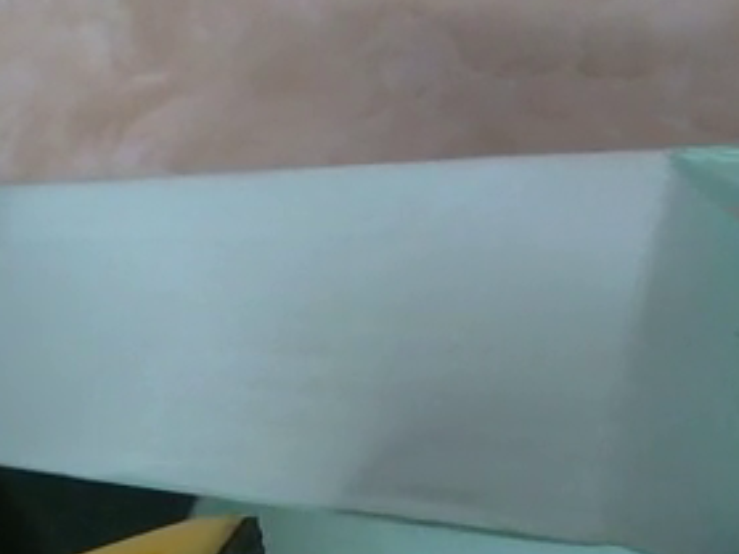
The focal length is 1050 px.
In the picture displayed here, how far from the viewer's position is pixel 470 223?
0.107 m

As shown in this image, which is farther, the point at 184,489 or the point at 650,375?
the point at 184,489

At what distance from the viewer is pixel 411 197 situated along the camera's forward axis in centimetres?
11.3

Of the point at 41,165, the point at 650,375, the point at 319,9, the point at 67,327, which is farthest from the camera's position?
the point at 41,165

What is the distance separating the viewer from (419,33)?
0.967 ft

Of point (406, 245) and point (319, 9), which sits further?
point (319, 9)

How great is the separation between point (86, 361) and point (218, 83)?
205 millimetres

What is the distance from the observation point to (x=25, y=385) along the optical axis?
136 millimetres

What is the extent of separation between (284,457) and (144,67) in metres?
0.256

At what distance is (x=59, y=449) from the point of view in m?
0.128

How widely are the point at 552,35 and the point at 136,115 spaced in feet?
0.448

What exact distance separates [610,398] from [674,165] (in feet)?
0.077

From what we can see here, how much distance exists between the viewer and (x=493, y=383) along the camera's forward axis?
0.098m

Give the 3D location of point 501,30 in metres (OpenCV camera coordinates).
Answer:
(0.036, -0.068, 0.282)

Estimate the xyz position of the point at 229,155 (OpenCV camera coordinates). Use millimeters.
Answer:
(-40, -36, 312)

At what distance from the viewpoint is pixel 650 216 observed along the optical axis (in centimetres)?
9.6

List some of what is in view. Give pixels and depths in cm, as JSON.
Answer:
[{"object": "paper box", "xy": [467, 324], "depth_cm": 10.2}]

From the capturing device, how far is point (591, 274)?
9.7 cm
